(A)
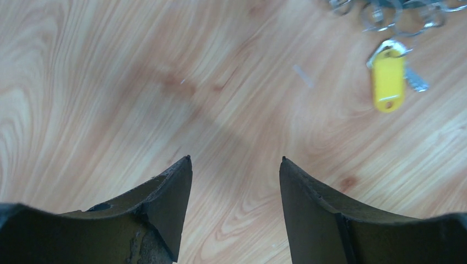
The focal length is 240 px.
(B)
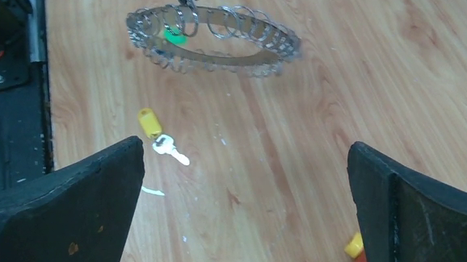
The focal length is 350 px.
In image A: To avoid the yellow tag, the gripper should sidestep left.
